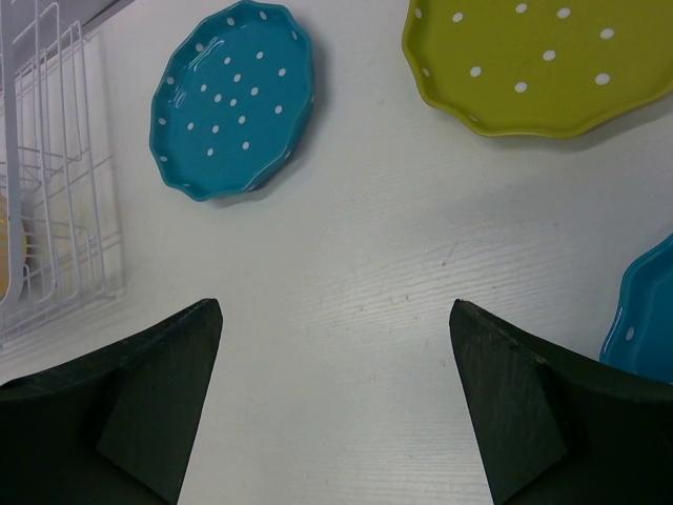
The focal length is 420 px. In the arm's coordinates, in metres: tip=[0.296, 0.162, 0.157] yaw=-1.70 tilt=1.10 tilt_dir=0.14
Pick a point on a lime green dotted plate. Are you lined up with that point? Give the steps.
Lime green dotted plate: pixel (536, 67)
Spot straight below the gripper: (439, 316)
Error right in the picture ~ 0.075 m
Error up in the picture ~ 0.163 m
Picture right, in the arm's axes = (cos(yaw), sin(yaw)) = (cos(-1.70), sin(-1.70)) = (-0.129, -0.992)
Picture up, in the arm's axes = (-sin(yaw), cos(yaw)) = (0.992, -0.129)
Move = error right * picture right + error up * picture up = 0.075 * (-0.129, -0.992) + 0.163 * (0.992, -0.129) = (0.152, -0.095) m
New position = tip + move = (0.296, 0.162) + (0.152, -0.095) = (0.448, 0.067) m
Length of the move = sqrt(0.152**2 + (-0.095)**2) = 0.179 m
Lined up (within 0.02 m)? 0.179 >= 0.02, so no
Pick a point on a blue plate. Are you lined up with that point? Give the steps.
Blue plate: pixel (232, 102)
Spot straight below the gripper: (439, 316)
Error right in the picture ~ -0.186 m
Error up in the picture ~ 0.204 m
Picture right, in the arm's axes = (cos(yaw), sin(yaw)) = (cos(-1.70), sin(-1.70)) = (-0.129, -0.992)
Picture up, in the arm's axes = (-sin(yaw), cos(yaw)) = (0.992, -0.129)
Move = error right * picture right + error up * picture up = -0.186 * (-0.129, -0.992) + 0.204 * (0.992, -0.129) = (0.226, 0.158) m
New position = tip + move = (0.296, 0.162) + (0.226, 0.158) = (0.522, 0.320) m
Length of the move = sqrt(0.226**2 + 0.158**2) = 0.276 m
Lined up (within 0.02 m)? 0.276 >= 0.02, so no
